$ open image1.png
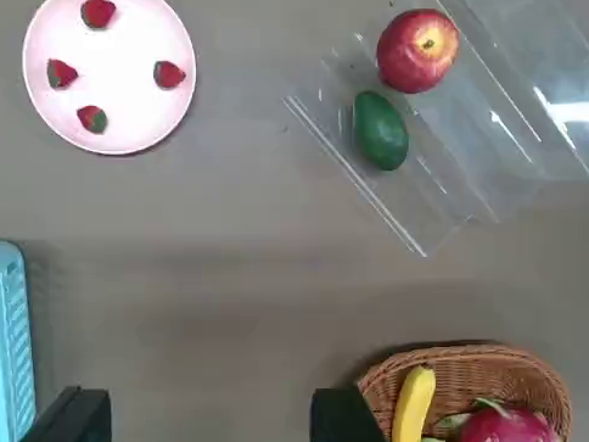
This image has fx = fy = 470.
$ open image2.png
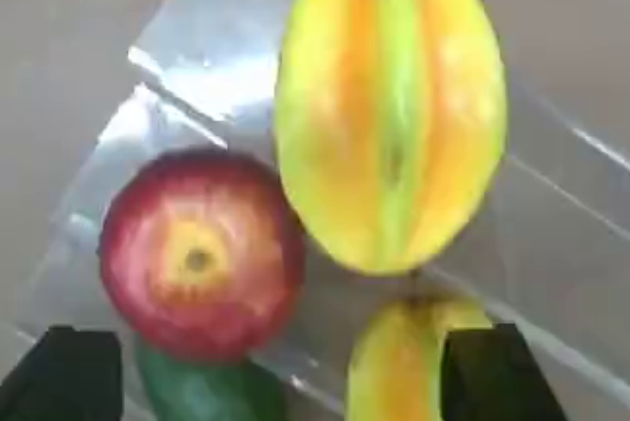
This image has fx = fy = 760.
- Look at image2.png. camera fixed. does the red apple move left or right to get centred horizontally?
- right
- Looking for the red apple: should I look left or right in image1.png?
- right
